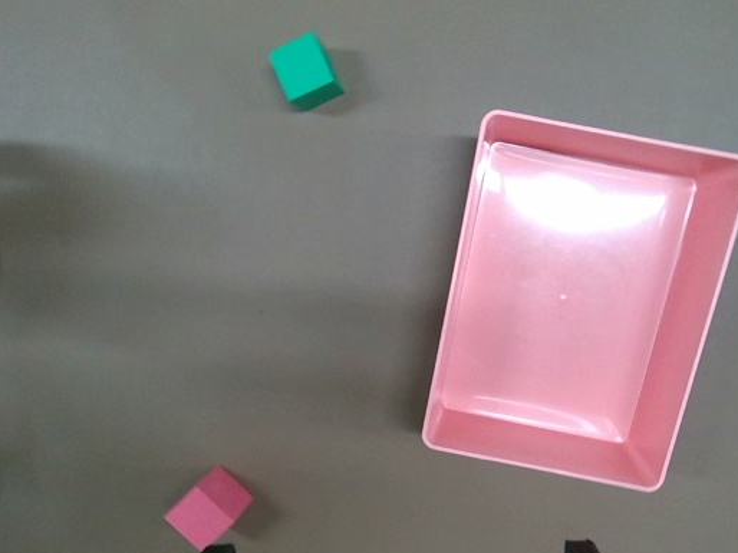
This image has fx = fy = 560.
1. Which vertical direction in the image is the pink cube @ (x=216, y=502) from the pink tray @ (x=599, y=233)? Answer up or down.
down
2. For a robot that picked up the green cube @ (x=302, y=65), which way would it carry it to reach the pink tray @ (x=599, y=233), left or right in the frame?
right
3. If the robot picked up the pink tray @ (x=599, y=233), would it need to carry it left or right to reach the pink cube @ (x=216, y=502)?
left
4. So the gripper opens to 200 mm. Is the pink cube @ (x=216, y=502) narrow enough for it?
yes
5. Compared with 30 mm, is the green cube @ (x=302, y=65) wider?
yes
